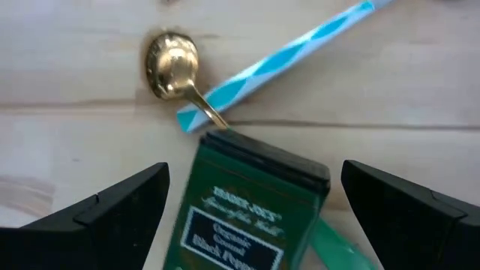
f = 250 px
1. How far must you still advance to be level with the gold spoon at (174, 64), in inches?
About 2.5 in
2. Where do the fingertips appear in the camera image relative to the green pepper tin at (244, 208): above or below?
Above
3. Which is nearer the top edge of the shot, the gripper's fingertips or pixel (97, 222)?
The gripper's fingertips
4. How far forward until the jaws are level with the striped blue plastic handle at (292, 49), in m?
About 0.040 m
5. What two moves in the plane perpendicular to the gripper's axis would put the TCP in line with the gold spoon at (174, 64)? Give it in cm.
5.1 cm to the left, 4.3 cm up
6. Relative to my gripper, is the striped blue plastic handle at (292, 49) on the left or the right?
Right
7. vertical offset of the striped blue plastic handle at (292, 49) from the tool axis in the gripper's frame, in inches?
2.1 in up
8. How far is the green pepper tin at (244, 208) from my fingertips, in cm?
About 1.7 cm
